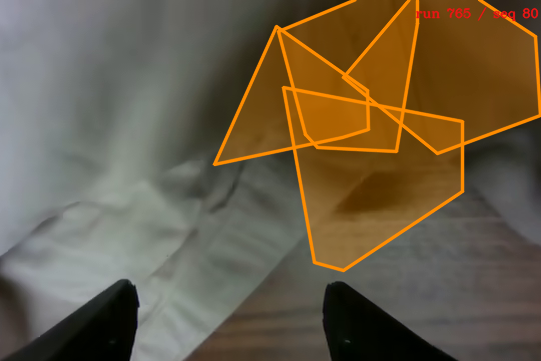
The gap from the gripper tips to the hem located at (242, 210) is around 3.8 cm.
